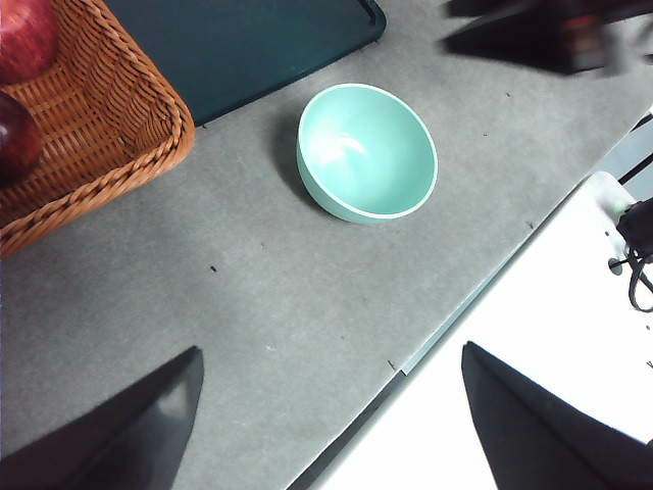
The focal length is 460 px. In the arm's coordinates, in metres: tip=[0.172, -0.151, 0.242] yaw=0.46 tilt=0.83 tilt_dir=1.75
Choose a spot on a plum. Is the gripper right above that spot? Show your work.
Plum: at (16, 135)
Where the gripper would land: (240, 420)
Error right in the picture ≈ -0.151 m
Error up in the picture ≈ 0.148 m
Picture right, in the arm's axes = (cos(yaw), sin(yaw)) = (cos(0.46), sin(0.46)) = (0.896, 0.444)
Picture up, in the arm's axes = (-sin(yaw), cos(yaw)) = (-0.444, 0.896)
Move = error right × picture right + error up × picture up = -0.151 × (0.896, 0.444) + 0.148 × (-0.444, 0.896) = (-0.201, 0.066) m
New position = tip + move = (0.172, -0.151) + (-0.201, 0.066) = (-0.029, -0.085) m
Distance to move = √((-0.201)² + 0.066²) = 0.212 m
Lined up (within 0.02 m)? 0.212 ≥ 0.02, so no
